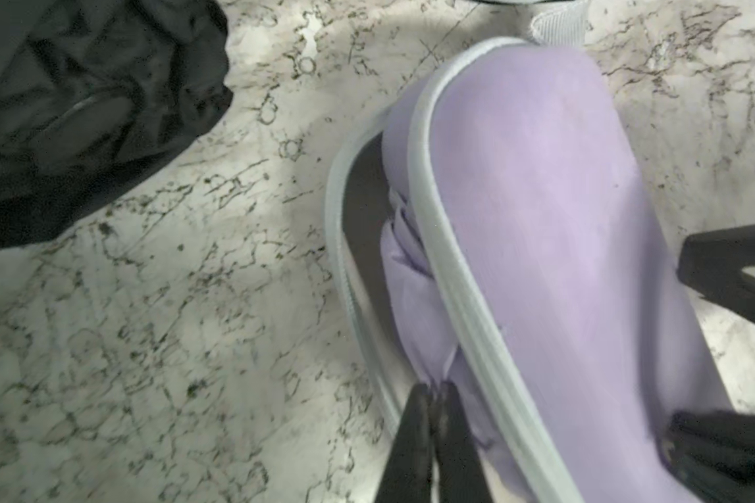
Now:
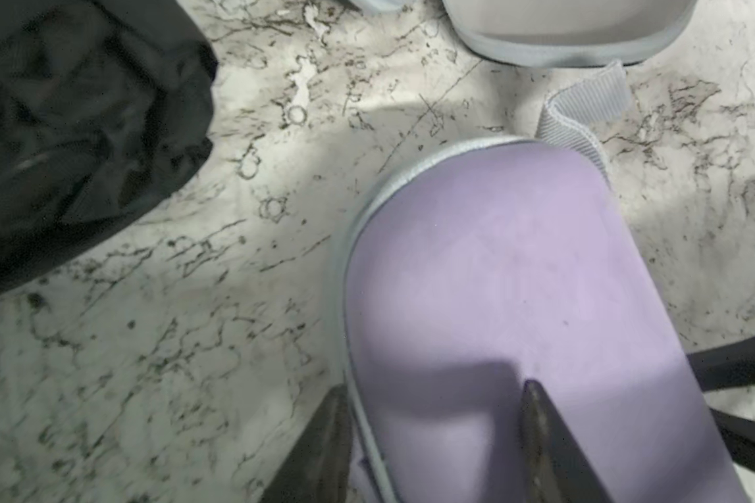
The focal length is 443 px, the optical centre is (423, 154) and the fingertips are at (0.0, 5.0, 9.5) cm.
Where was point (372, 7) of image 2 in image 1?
out of view
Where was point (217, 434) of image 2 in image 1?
[257, 335]
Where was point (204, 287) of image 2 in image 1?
[237, 216]
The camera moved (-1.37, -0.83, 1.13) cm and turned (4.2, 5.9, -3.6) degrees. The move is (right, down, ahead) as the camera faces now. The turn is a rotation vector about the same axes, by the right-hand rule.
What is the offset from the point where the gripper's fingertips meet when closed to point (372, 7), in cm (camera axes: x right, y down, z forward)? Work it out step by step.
Match in image 1: out of view, so can't triangulate
Depth ≈ 13.4 cm
Right of the camera ≈ -1.5 cm
Down from the camera ≈ -4.2 cm
Offset = (right, down, depth) - fingertips = (-1.5, -4.2, 13.4) - (0.0, 5.0, 9.5) = (-1.5, -9.2, 3.9) cm
Between the fingers? no
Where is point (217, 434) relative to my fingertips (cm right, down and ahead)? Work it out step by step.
Match in image 1: (257, 335)
Lens distortion: small
Corrected for the turn = (257, 335) rotated by (-4.2, -5.9, 3.6) degrees = (183, 371)
Disparity in y = 371 - 434 = -63 px
Pixels from centre = 371 - 154 = 217 px
Depth = (focal length · move down - pixels from centre · move ahead) / disparity = (443 · (-0.83) - 217 · 1.13) / (-63) = (-367.69 - 245.21) / (-63) = -612.9 / (-63) = 9.7 cm
Right of the camera ≈ -4.6 cm
Down from the camera ≈ 5.8 cm
Offset = (right, down, depth) - fingertips = (-4.6, 5.8, 9.7) - (0.0, 5.0, 9.5) = (-4.6, 0.8, 0.2) cm
Between the fingers? maybe
